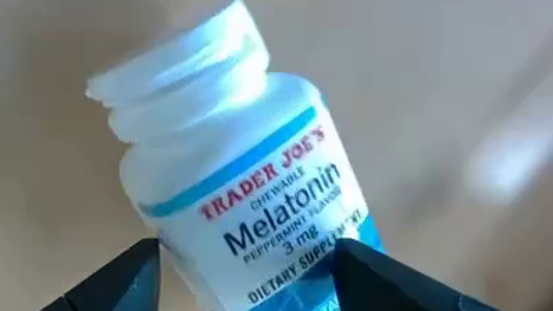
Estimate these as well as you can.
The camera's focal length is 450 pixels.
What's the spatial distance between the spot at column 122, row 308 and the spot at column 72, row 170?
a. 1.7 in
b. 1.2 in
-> a.
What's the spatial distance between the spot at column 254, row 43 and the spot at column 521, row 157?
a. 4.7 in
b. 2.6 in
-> a.
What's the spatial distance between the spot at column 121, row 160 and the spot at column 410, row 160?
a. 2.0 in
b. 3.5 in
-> b.
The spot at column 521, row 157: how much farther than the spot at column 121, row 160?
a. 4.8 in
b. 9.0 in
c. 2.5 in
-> c.
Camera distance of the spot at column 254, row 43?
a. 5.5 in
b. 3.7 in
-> b.
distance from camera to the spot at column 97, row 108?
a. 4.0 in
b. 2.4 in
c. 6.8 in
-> a.
